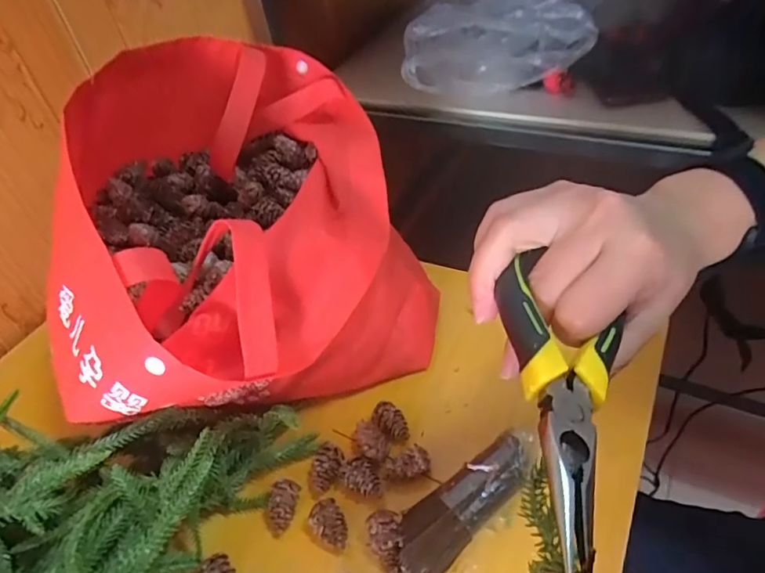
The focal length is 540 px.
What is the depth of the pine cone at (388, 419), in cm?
42.7
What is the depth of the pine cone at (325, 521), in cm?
37.6
